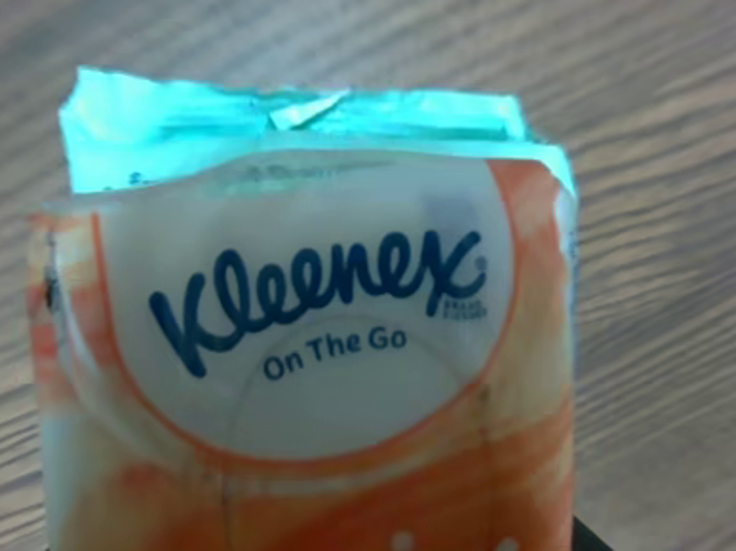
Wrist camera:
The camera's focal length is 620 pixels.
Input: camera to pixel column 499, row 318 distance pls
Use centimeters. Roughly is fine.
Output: Roughly 6 centimeters
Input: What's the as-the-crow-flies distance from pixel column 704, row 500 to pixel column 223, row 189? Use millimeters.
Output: Roughly 248 millimeters
